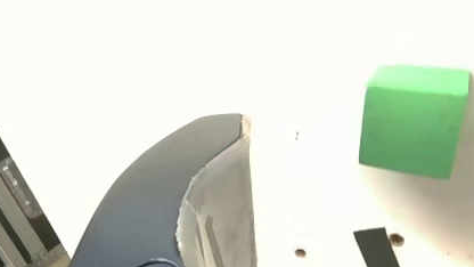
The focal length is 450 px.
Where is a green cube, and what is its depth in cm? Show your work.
Position in the image: (415, 105)
Opposite edges: (364, 110), (461, 125)
Size in the image = sqrt((461 - 364)^2 + (125 - 110)^2) = 98 px
Real size ≈ 3.9 cm
Depth = focal length * real size / size in the image = 450 * 3.9 / 98 = 17.9 cm
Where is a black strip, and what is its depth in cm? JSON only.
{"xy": [375, 245], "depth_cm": 26.8}
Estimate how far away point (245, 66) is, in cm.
25.4
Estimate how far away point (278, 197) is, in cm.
28.3
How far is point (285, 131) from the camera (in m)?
0.26
